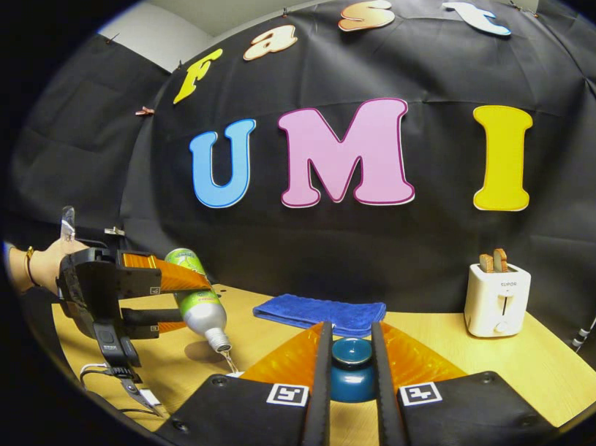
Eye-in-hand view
1. Does the camera see the spot at pixel [247, 184] from a shorter distance than the spot at pixel [384, 202]? Answer yes or no.
No
2. What's the as-the-crow-flies distance from the spot at pixel [471, 149] to the spot at pixel [384, 202]?
Estimated: 11 inches.
3. Who is nearer to the camera, the spot at pixel [205, 176] or the spot at pixel [168, 335]?
Closer: the spot at pixel [168, 335]
4. Can you estimate how far the spot at pixel [205, 176] is from the spot at pixel [247, 184]?
9 inches or so.
5. I want to know how far the spot at pixel [486, 309] is from the camera.
13 inches, roughly.
6. Answer this for the image: the spot at pixel [471, 149] closer to the camera than the spot at pixel [331, 191]? Answer yes or no.
Yes
